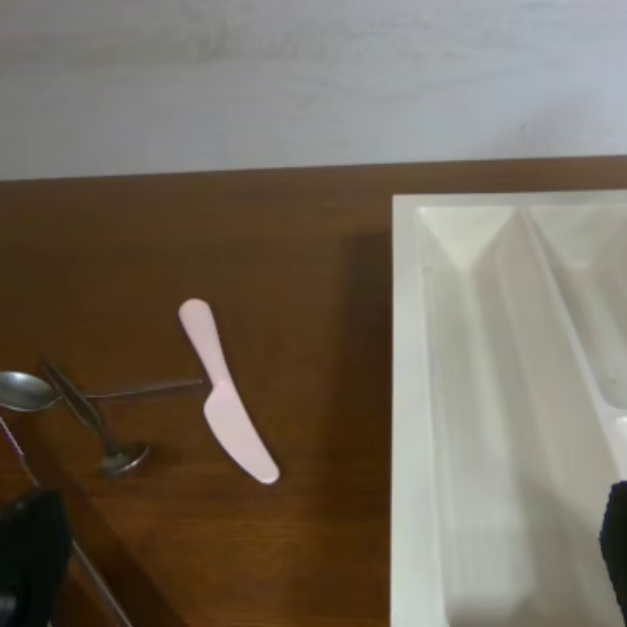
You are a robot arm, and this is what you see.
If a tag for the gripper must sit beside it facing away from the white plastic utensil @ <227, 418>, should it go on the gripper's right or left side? right
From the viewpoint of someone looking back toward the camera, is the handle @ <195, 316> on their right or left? right
